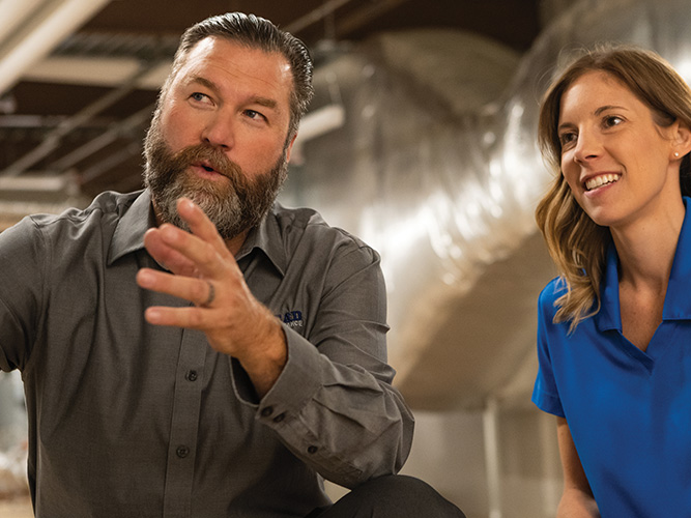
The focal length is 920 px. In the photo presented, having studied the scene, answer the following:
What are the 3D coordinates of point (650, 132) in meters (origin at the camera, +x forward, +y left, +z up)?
(1.38, -0.46, 0.19)

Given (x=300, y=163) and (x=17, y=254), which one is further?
(x=300, y=163)

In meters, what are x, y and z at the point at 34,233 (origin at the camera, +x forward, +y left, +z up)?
(1.30, 0.44, 0.04)

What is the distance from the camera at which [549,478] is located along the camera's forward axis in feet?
15.2

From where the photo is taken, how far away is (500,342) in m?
4.24

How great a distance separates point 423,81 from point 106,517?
3268 mm

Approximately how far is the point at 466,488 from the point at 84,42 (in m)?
3.08

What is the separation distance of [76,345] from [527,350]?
3.48m

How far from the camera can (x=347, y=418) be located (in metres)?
1.04

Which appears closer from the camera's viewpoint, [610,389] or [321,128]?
[610,389]

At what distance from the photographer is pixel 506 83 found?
4201 mm

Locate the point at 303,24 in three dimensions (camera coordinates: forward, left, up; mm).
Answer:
(4558, 211, 1164)

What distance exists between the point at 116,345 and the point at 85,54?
3.69m

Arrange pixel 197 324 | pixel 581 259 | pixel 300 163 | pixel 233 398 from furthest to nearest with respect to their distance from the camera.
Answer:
pixel 300 163, pixel 581 259, pixel 233 398, pixel 197 324

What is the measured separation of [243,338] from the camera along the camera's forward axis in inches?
36.2

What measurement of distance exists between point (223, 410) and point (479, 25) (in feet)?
12.2

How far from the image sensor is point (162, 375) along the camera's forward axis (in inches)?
49.1

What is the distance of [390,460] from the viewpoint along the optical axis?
113 centimetres

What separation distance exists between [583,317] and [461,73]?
2893 millimetres

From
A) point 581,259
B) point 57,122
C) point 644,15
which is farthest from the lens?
point 57,122

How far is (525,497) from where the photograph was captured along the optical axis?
4772 millimetres

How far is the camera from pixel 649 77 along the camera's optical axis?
139cm

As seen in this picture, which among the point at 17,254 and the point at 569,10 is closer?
the point at 17,254
